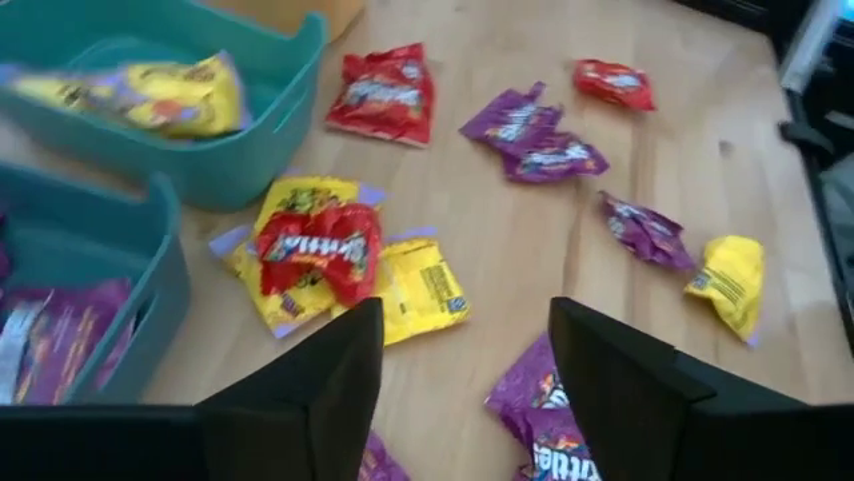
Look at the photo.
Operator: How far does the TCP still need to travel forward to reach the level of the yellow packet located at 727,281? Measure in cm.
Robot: 18.3
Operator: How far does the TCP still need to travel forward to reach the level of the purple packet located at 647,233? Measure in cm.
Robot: 21.5
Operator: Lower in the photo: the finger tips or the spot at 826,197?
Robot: the finger tips
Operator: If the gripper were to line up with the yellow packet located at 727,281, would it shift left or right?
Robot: right
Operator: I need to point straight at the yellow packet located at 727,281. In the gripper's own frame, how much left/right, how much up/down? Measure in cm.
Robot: 20.1 to the right, then 7.3 down
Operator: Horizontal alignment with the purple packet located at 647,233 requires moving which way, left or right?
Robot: right
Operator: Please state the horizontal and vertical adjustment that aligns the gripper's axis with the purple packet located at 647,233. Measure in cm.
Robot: 15.4 to the right, then 4.8 down
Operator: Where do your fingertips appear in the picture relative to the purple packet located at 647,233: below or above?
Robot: below
